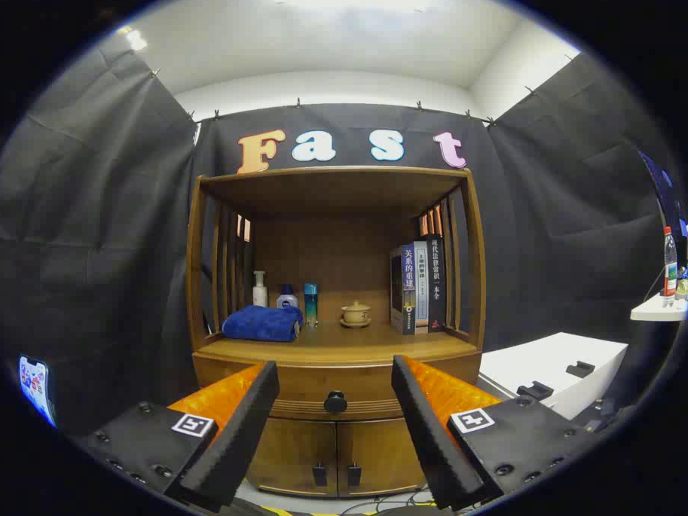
How much is the distance from the folded blue towel at pixel [261, 323] to the small white bottle at pixel [287, 296]? Tell me briefly.
Answer:
~19.9 cm
What is the distance between the camera and the wooden cabinet at pixel [335, 374]? Tell me briefly.
Answer:
Roughly 38.3 cm from the viewpoint.
Ranking the folded blue towel at pixel [261, 323] and the small white bottle at pixel [287, 296] by distance from the camera, which comes out farther? Tell me briefly.
Answer:
The more distant is the small white bottle.
